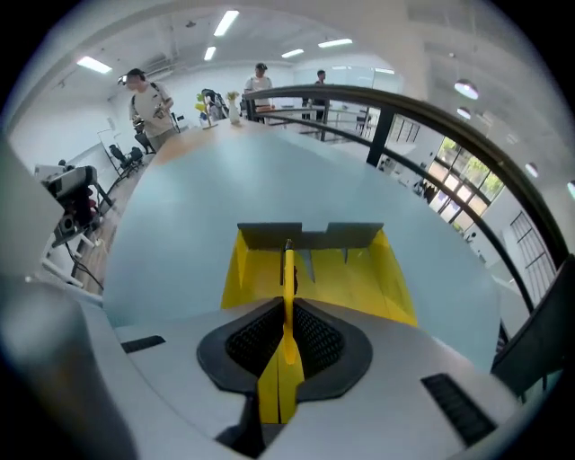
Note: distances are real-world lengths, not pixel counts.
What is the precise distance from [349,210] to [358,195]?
2.78 inches

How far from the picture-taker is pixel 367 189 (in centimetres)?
31.1

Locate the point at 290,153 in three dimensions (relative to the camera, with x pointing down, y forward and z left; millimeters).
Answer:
(-279, 441, -9)

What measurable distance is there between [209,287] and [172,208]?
0.772 feet

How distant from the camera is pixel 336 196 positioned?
11.24 inches

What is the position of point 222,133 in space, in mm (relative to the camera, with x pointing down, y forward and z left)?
(-645, 722, 430)

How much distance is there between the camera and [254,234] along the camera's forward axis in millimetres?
165

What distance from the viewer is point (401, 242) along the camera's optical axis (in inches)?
8.25

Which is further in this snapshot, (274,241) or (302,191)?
(302,191)

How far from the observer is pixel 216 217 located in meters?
0.244

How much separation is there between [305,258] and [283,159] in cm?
35.2

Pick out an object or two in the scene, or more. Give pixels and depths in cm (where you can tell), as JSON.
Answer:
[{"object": "utility knife", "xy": [287, 269]}, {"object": "open yellow box", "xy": [359, 278], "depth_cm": 16.3}]

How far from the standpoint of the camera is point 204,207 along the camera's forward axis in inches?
10.34

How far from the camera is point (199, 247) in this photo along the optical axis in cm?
20.1

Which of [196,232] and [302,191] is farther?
[302,191]

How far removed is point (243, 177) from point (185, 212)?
0.169 meters

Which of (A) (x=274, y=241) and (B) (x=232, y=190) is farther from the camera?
(B) (x=232, y=190)

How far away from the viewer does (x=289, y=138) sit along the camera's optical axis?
1.848 feet
